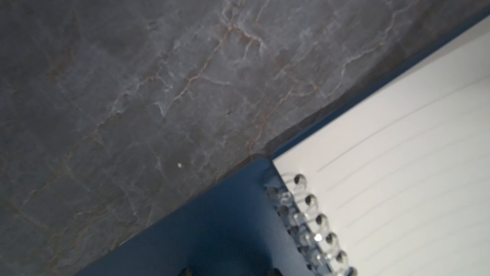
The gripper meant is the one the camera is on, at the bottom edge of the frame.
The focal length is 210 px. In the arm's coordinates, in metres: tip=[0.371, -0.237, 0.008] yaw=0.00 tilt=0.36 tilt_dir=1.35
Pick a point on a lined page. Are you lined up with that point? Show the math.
Lined page: at (417, 169)
Where the gripper would land: (231, 271)
Offset right in the picture: about 0.085 m
Offset up in the picture: about 0.045 m
Picture right, in the arm's axes = (cos(yaw), sin(yaw)) = (cos(0.00), sin(0.00)) = (1.000, 0.000)
Picture up, in the arm's axes = (-sin(yaw), cos(yaw)) = (0.000, 1.000)
Move = offset right * picture right + offset up * picture up = 0.085 * (1.000, 0.000) + 0.045 * (0.000, 1.000) = (0.085, 0.045) m
Target = tip + move = (0.371, -0.237) + (0.085, 0.045) = (0.456, -0.192) m
Length of the move = sqrt(0.085^2 + 0.045^2) = 0.096 m
Lined up (within 0.02 m)? 0.096 >= 0.02, so no
